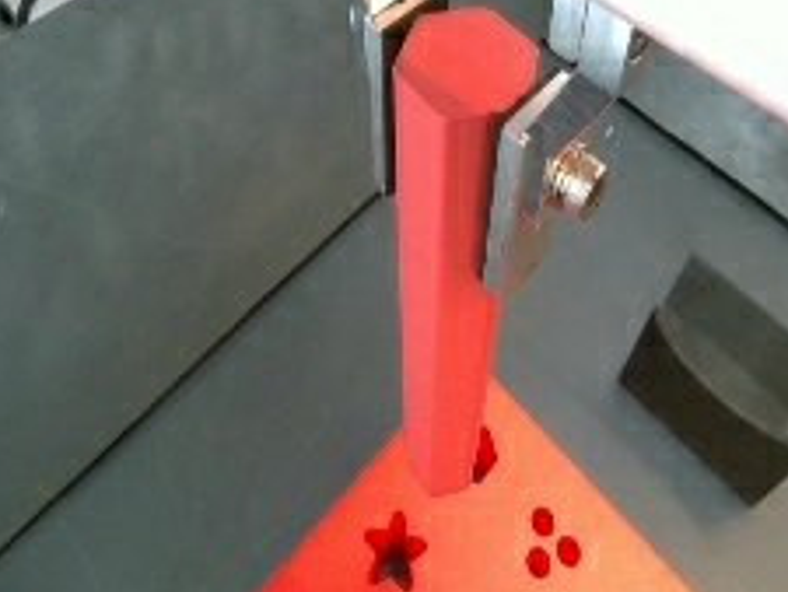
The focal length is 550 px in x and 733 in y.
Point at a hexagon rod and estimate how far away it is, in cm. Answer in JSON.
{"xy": [450, 257], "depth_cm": 14.2}
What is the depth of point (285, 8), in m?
0.444
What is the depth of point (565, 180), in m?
0.111
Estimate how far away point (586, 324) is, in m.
0.474
